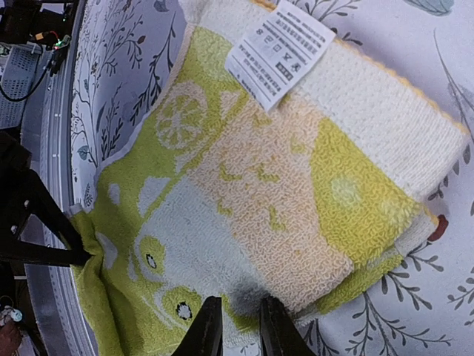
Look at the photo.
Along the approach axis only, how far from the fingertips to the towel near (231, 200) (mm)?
To be level with the towel near (231, 200), the gripper must still advance 29 millimeters.
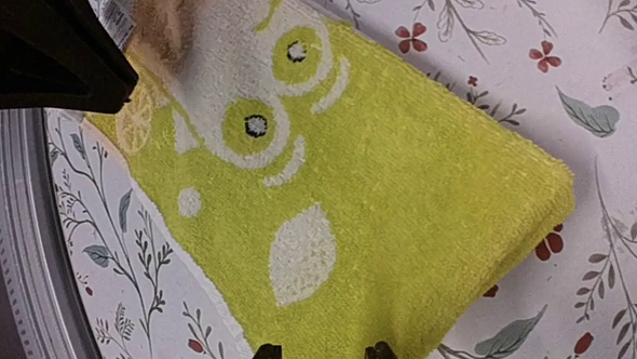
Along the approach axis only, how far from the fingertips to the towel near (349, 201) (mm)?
To be level with the towel near (349, 201), the gripper must still advance 55 millimeters.
